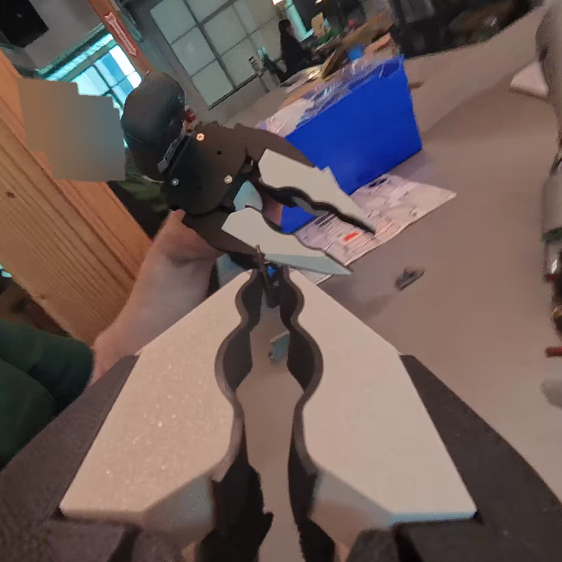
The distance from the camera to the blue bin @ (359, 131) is 49.6 centimetres.
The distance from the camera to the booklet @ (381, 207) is 45.1 centimetres.
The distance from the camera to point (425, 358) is 25.4 centimetres.
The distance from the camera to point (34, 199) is 63.0 centimetres.
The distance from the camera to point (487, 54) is 69.5 centimetres.
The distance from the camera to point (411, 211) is 41.4 centimetres.
